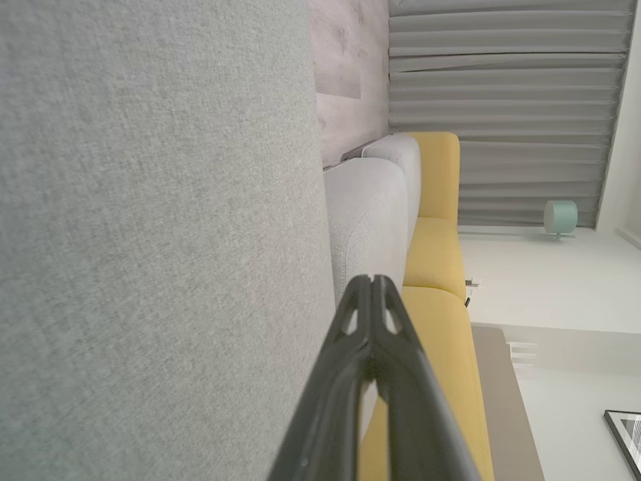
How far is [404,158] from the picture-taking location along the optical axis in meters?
1.815

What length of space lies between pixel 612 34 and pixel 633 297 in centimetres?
226.8

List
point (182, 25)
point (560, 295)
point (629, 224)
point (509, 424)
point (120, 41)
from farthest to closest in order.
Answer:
point (629, 224), point (560, 295), point (509, 424), point (182, 25), point (120, 41)

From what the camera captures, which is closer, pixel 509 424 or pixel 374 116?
pixel 509 424

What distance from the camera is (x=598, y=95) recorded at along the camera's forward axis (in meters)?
2.922

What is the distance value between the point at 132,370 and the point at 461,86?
3.656 meters

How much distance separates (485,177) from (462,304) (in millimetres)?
2213

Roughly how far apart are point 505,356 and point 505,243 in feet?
5.451

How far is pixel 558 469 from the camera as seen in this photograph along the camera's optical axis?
1336 mm

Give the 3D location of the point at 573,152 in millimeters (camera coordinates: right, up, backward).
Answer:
(2316, 823, -3114)

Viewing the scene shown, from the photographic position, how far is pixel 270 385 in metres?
0.238

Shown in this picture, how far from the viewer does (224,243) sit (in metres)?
0.191

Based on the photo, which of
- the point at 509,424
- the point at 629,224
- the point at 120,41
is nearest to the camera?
the point at 120,41

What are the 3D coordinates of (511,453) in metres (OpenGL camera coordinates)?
(0.652, -0.735, -1.146)

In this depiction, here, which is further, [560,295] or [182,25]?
[560,295]

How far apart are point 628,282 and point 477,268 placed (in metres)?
1.000

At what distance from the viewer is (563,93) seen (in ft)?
9.836

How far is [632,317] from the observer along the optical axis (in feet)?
5.926

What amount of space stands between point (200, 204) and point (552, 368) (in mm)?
2268

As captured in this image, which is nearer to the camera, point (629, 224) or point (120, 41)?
point (120, 41)

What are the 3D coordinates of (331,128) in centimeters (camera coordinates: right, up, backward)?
(5.0, 49.8, -166.5)

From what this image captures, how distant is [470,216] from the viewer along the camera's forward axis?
11.682 feet

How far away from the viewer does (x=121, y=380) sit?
5.30 inches
